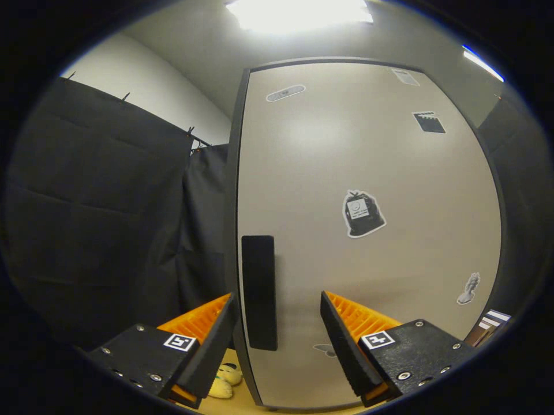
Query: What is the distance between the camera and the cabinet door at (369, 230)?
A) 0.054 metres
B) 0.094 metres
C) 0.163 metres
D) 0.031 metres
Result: C) 0.163 metres
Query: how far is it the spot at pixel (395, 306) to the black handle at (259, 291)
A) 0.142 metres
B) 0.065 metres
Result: A) 0.142 metres
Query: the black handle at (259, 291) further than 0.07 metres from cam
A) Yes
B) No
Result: A) Yes
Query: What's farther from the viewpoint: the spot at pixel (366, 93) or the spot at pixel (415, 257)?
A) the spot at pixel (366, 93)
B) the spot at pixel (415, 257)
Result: A) the spot at pixel (366, 93)
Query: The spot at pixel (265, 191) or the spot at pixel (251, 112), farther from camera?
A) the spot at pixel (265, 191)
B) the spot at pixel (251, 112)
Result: B) the spot at pixel (251, 112)
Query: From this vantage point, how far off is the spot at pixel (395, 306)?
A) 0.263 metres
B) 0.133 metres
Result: B) 0.133 metres
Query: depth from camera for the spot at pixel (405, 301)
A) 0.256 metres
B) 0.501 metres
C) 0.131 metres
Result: C) 0.131 metres
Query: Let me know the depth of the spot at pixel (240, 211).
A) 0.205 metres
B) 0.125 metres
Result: A) 0.205 metres
